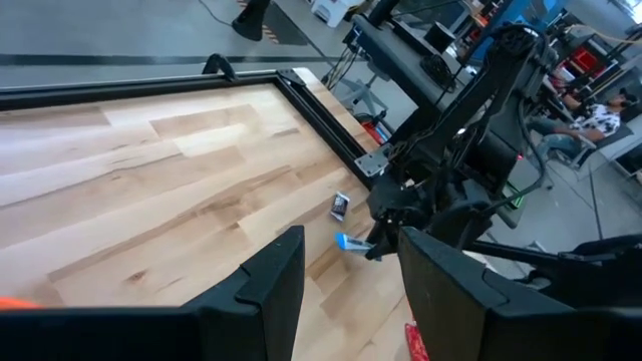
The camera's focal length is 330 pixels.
[INFO] the surface at (247, 43) z-depth: 8.5 feet.
[INFO] the surface at (270, 45) distance from viewpoint: 9.1 feet.
[INFO] range the surface at (247, 43) to the surface at (119, 29): 3.1 feet.
[INFO] the surface at (119, 29) distance from viewpoint: 6.2 feet.
